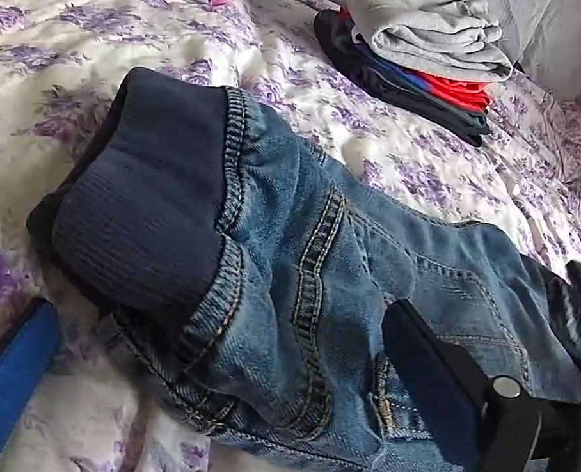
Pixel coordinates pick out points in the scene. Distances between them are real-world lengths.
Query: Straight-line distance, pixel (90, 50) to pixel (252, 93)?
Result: 0.123 meters
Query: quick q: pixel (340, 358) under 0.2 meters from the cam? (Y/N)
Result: Y
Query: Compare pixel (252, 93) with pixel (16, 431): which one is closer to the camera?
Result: Pixel (16, 431)
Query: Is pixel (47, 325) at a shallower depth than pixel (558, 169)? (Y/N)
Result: Y
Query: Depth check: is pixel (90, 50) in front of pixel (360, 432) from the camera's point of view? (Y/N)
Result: N
